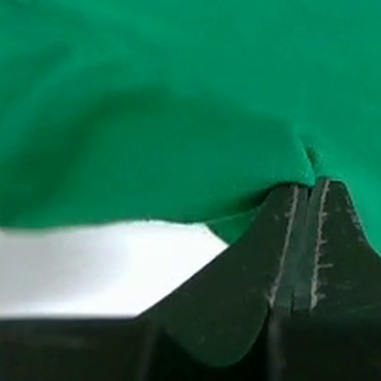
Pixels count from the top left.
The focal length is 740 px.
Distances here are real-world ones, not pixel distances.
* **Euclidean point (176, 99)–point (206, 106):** 1.1 centimetres
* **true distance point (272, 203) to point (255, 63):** 14.1 centimetres
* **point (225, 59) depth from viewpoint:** 25.5 centimetres
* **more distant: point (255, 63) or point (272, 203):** point (255, 63)
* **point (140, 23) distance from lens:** 24.0 centimetres
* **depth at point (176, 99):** 25.3 centimetres
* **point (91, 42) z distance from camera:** 23.5 centimetres
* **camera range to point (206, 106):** 25.7 centimetres
